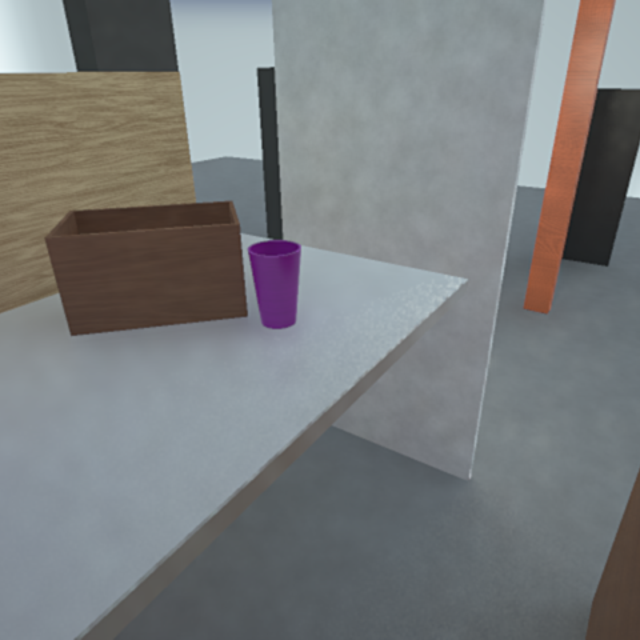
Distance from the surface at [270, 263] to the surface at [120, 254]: 8.0 inches
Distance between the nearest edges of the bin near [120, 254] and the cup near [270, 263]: 0.5 inches
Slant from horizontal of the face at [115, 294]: 90°
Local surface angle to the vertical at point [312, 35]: 0°
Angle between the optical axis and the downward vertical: 64°
